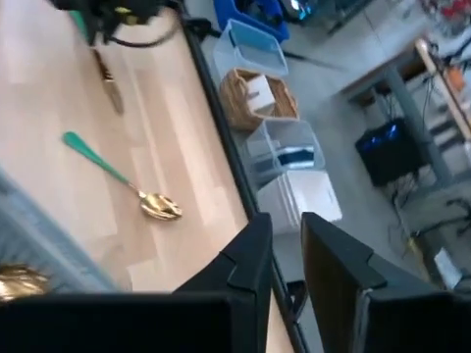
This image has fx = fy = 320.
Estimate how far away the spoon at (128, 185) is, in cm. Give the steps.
True size ~ 19.7 cm
Endpoints: (63, 140), (176, 219)
Apparent size = sqrt((176 - 63)**2 + (219 - 140)**2) = 138 px
Distance from the camera = focal length * true size / apparent size = 320 * 19.7 / 138 = 45.7 cm
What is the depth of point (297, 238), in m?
1.929
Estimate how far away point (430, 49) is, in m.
2.806
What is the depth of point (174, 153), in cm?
56.7
